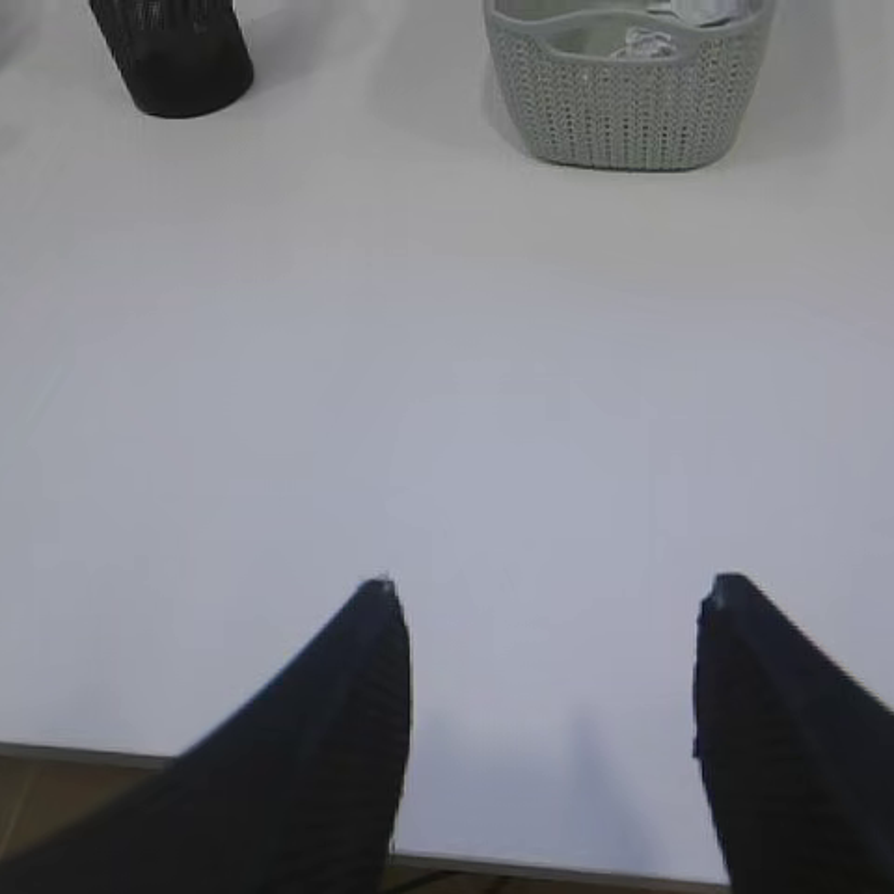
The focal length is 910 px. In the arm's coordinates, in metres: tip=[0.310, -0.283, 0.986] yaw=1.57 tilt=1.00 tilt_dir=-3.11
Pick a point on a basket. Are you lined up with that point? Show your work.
Basket: at (585, 110)
Spot straight below the gripper: (574, 847)
Offset right in the picture ≈ 0.018 m
Offset up in the picture ≈ 0.356 m
Picture right, in the arm's axes = (cos(yaw), sin(yaw)) = (cos(1.57), sin(1.57)) = (0.001, 1.000)
Picture up, in the arm's axes = (-sin(yaw), cos(yaw)) = (-1.000, 0.001)
Move = offset right × picture right + offset up × picture up = 0.018 × (0.001, 1.000) + 0.356 × (-1.000, 0.001) = (-0.356, 0.018) m
New position = tip + move = (0.310, -0.283) + (-0.356, 0.018) = (-0.046, -0.265) m
Distance to move = √((-0.356)² + 0.018²) = 0.356 m
Lined up (within 0.02 m)? 0.356 ≥ 0.02, so no
